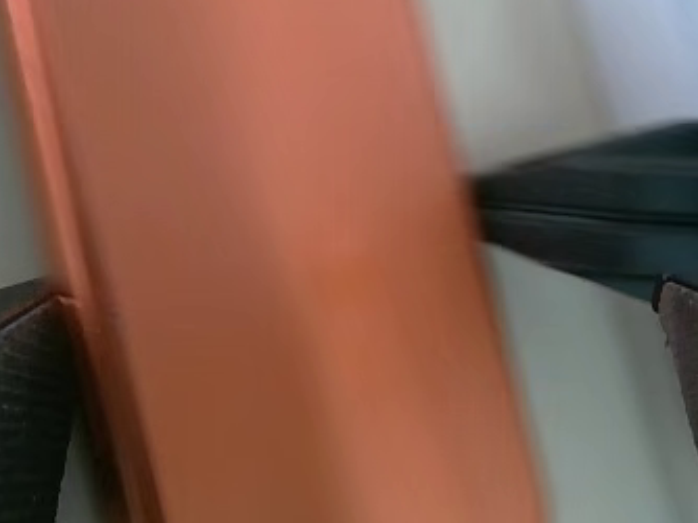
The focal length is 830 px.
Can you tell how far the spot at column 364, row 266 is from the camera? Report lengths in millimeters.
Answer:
118 mm
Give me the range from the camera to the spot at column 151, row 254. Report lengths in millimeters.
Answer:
89 mm
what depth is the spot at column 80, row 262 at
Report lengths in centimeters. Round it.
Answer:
8 cm
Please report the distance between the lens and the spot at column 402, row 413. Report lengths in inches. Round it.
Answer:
5 in
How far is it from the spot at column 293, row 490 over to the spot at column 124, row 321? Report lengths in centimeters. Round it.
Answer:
3 cm
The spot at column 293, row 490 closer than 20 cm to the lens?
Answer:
yes
